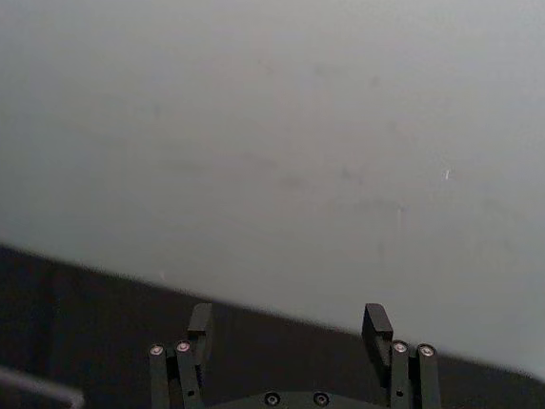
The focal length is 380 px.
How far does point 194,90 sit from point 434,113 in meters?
0.250

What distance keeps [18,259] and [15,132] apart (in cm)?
16.0

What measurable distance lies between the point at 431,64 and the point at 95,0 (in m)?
0.351

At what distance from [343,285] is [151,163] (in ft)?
0.875

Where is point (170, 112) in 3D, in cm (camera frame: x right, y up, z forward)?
(-11.4, 10.3, 41.4)

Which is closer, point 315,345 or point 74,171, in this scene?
point 315,345

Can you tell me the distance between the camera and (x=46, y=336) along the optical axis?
0.366 m

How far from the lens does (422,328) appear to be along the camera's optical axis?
44.6cm

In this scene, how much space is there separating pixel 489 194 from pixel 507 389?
215 mm

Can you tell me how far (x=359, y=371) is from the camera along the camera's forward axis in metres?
0.397

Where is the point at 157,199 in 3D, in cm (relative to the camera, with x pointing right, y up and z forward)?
(-13.8, 0.6, 45.0)

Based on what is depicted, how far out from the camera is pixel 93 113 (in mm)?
430

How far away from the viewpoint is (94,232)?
0.479m

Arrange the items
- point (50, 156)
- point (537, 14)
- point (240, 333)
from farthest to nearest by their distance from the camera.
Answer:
point (50, 156) → point (240, 333) → point (537, 14)

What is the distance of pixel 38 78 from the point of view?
1.403 feet

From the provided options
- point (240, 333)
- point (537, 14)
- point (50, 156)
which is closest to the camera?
point (537, 14)

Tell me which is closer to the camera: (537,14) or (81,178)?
(537,14)

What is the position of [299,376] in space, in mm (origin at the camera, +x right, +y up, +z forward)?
(27, -171, 376)

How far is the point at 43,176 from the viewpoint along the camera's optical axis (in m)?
0.467

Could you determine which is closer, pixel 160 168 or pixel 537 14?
pixel 537 14

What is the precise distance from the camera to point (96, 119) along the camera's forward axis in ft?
1.415

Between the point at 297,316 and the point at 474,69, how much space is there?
33.2cm

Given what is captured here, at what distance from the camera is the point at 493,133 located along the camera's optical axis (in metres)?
0.367
